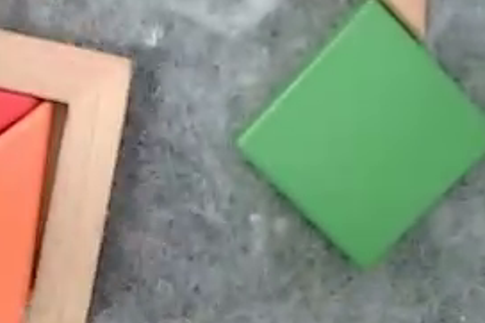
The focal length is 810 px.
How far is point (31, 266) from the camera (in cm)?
14.7
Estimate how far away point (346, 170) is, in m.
0.150
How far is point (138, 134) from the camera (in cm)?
15.4
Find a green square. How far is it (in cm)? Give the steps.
Position in the image: (371, 132)
Edges: (298, 206), (438, 66)
Size in the image = √((438 − 298)² + (206 − 66)²) = 198 px
Physical size ≈ 3.6 cm
Distance from the camera = focal length × physical size ÷ size in the image = 810 × 3.6 ÷ 198 = 14.7 cm
